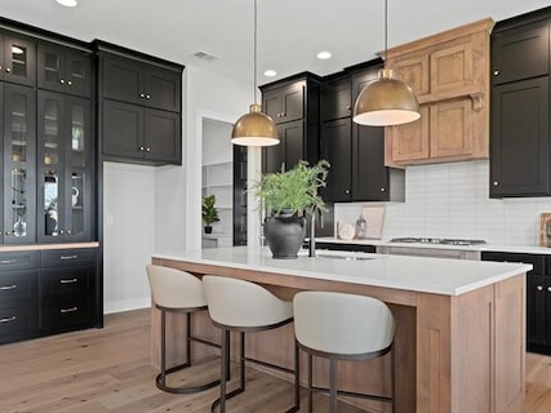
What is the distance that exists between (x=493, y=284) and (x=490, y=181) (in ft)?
7.58

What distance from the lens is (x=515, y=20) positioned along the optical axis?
3.94m

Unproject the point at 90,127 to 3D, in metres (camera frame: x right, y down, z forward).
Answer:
(-1.87, -0.80, 4.59)

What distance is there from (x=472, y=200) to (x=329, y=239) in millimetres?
1607

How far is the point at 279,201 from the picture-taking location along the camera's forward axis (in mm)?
2931

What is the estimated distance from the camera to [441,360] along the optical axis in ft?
6.21

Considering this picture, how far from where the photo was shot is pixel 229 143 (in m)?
7.25

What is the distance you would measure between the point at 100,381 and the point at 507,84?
4130mm

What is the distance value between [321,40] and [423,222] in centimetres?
223

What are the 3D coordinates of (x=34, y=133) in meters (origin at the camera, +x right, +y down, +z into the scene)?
(-2.23, -0.67, 4.19)

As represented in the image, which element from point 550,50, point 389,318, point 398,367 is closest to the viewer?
point 389,318

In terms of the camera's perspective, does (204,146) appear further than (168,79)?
Yes

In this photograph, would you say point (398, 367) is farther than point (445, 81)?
No

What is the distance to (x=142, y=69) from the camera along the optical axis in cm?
495

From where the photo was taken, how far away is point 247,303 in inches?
96.0

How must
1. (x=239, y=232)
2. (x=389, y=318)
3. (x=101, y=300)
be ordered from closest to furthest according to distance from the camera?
(x=389, y=318)
(x=101, y=300)
(x=239, y=232)

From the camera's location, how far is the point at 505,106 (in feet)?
13.4

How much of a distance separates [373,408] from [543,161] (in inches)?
102

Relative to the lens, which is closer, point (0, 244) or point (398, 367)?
point (398, 367)

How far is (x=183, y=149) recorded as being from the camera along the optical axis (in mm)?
5352

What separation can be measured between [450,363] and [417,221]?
3340 millimetres

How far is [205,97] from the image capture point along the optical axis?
5.59 m

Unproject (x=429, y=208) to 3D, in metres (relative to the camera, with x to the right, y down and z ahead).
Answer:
(1.68, 0.02, 4.97)
